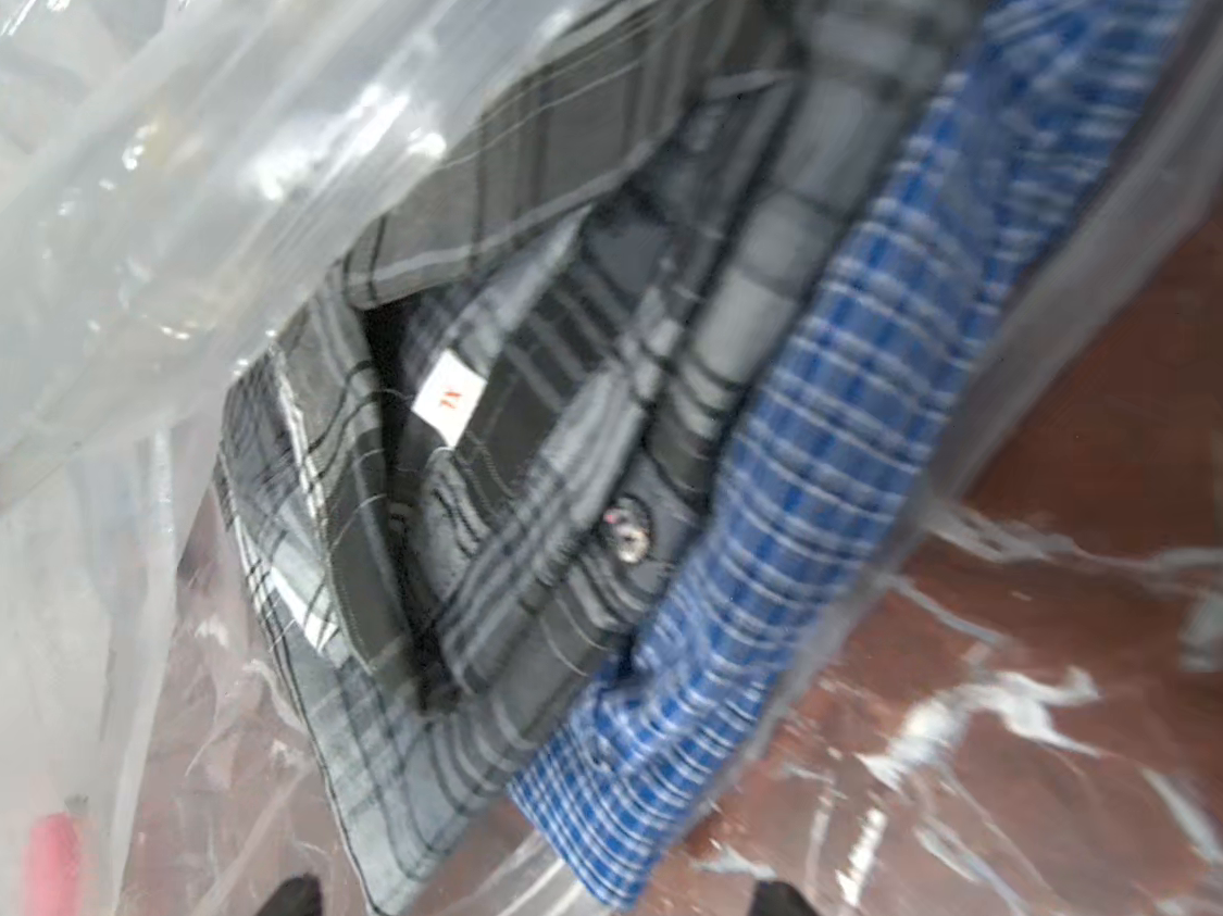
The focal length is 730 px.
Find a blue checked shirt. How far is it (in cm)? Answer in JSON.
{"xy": [1003, 160], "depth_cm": 11.6}
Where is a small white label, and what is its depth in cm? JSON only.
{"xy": [453, 387], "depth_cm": 18.4}
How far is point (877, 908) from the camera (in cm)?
14.5
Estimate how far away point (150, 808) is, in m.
0.49
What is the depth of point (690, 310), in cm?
13.4
